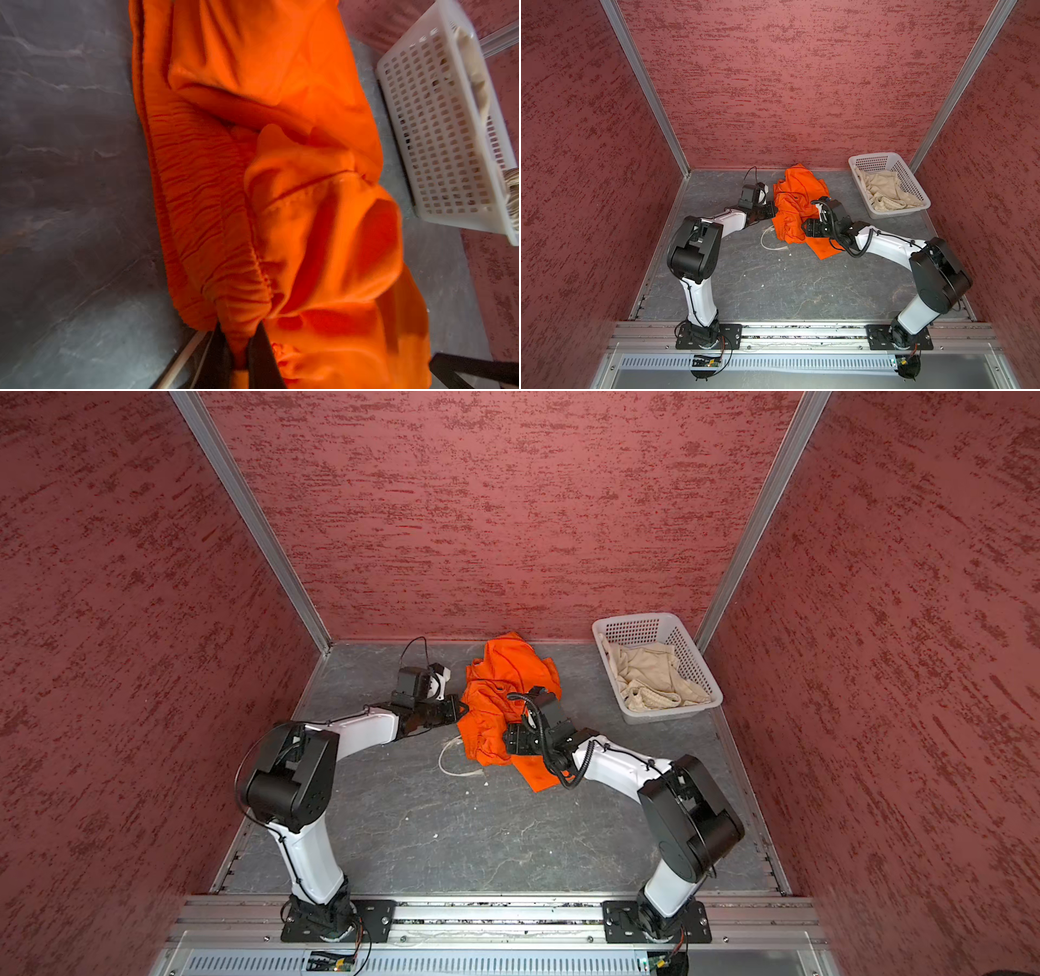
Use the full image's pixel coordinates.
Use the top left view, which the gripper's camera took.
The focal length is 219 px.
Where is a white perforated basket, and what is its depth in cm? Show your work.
Location: (441, 134)
Opposite edges: (418, 19), (479, 230)
Span in pixels = √((479 - 418)² + (230 - 19)²) = 220 px
Actual span ≈ 29.7 cm
Depth = focal length · actual span / span in pixels = 219 · 29.7 / 220 = 29.6 cm
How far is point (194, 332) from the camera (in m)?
0.146
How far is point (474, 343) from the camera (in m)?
0.431
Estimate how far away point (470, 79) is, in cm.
28.4
